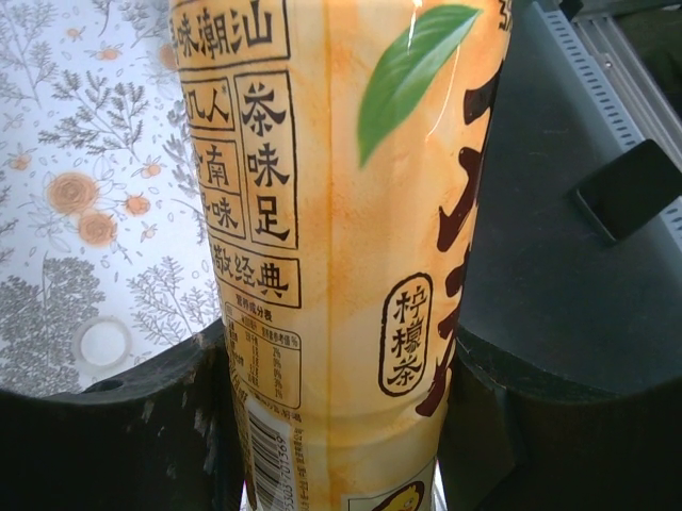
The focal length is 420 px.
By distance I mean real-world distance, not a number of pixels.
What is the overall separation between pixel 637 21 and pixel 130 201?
2.510 ft

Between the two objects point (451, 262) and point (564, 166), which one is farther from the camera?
point (564, 166)

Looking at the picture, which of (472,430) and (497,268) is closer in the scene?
(472,430)

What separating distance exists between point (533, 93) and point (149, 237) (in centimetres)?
48.6

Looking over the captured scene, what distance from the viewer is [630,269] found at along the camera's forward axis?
470mm

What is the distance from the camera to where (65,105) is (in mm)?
391

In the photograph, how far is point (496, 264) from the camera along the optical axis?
0.435 meters

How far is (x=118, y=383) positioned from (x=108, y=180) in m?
0.358

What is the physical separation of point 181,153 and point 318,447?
37.9 cm

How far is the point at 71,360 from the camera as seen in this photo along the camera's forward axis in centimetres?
32.4

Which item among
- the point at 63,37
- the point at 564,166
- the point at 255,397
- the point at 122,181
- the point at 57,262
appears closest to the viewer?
the point at 255,397

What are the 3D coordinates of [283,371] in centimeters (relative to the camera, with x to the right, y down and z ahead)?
(-0.9, 2.0, 7.3)

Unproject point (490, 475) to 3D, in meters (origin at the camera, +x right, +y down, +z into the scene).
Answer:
(0.029, 0.041, 0.078)

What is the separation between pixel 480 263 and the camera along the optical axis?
0.432 metres

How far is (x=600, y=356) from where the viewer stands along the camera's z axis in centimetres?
42.7

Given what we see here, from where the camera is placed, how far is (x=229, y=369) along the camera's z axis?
0.325 feet

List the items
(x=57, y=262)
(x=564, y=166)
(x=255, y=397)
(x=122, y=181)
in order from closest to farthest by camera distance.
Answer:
(x=255, y=397)
(x=57, y=262)
(x=122, y=181)
(x=564, y=166)

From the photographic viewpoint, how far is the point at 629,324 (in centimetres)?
44.6

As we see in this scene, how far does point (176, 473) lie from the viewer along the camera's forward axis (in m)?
0.072

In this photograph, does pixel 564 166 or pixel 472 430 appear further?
pixel 564 166

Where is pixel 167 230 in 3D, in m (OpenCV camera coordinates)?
(-0.152, -0.023, 0.373)

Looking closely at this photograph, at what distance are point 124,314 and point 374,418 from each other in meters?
0.326

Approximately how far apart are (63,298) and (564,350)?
0.465 metres
